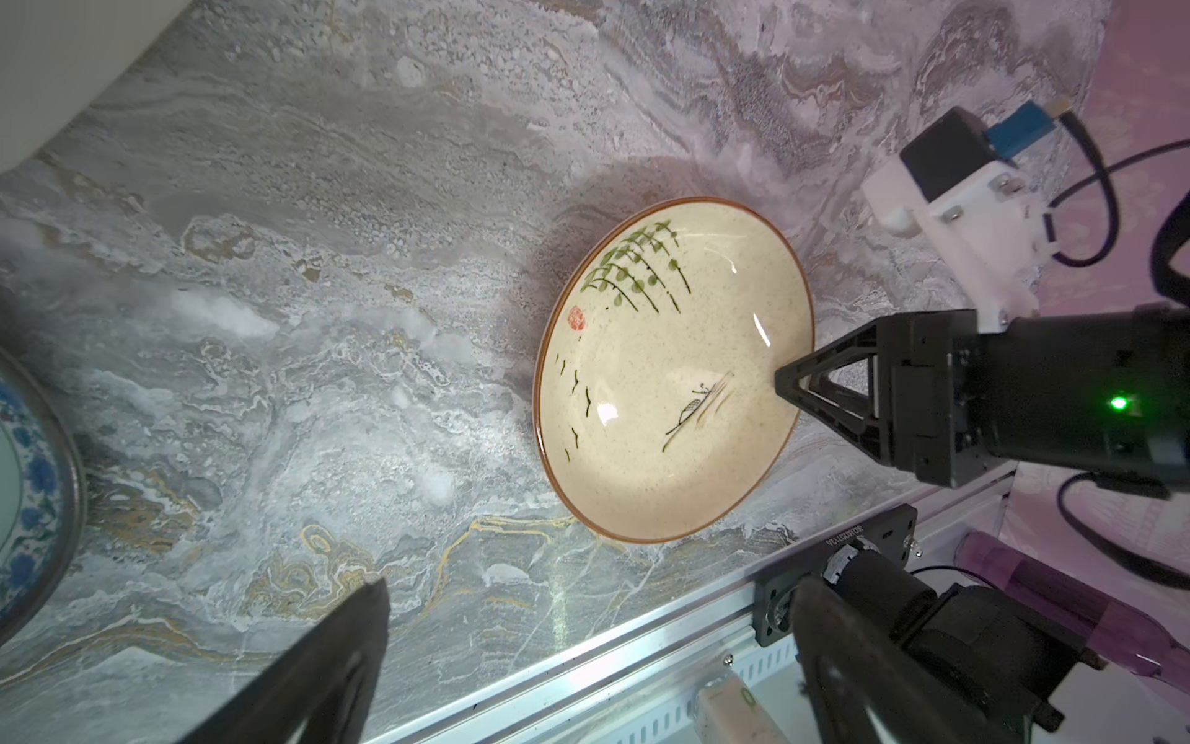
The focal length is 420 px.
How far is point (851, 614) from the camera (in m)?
0.078
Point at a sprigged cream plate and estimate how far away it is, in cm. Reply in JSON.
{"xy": [683, 314], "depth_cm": 24.2}
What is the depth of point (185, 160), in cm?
14.6
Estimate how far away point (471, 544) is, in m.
0.230
